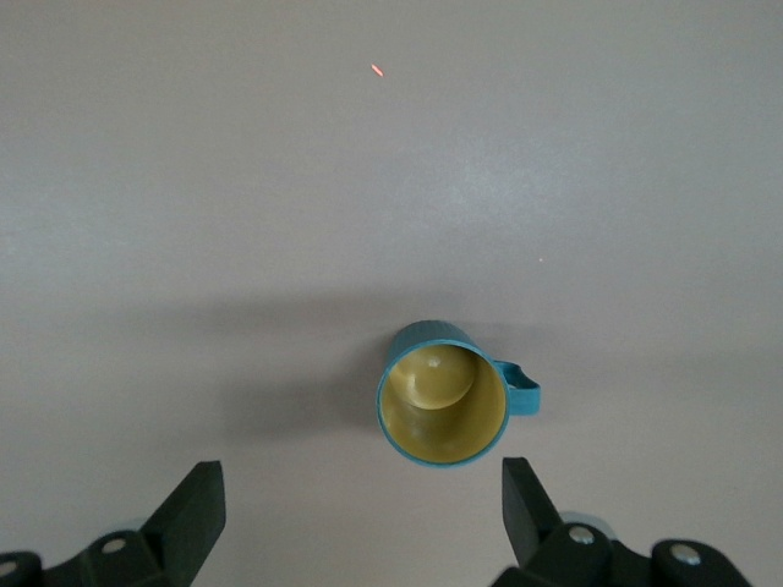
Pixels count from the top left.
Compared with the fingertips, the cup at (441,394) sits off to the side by 5.0 cm to the right.
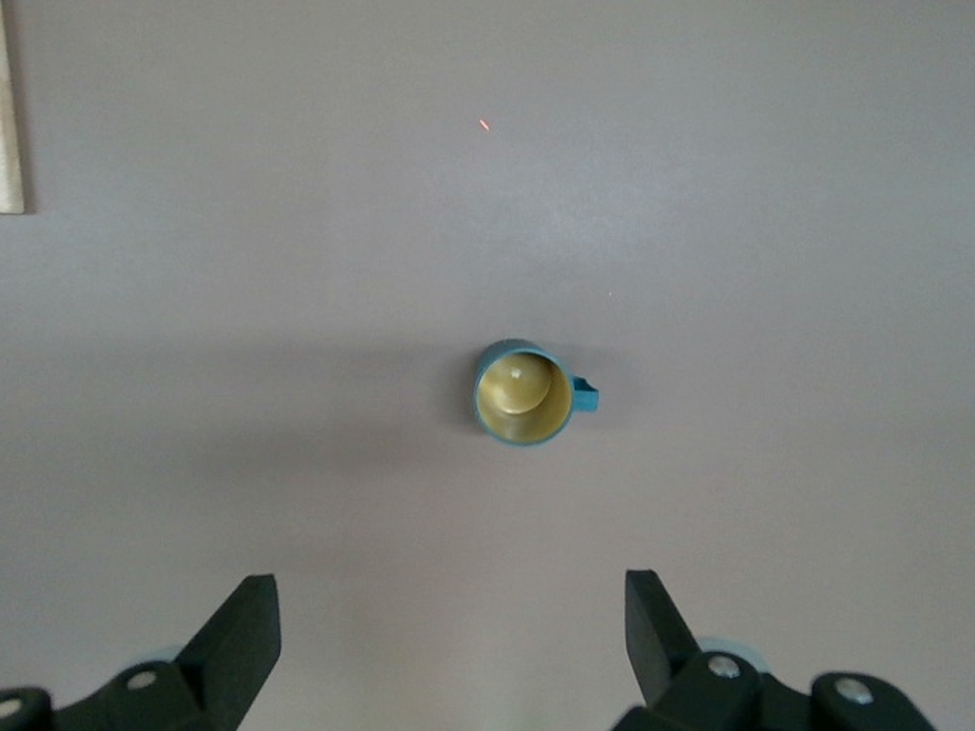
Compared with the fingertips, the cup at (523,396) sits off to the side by 4.6 cm to the right.
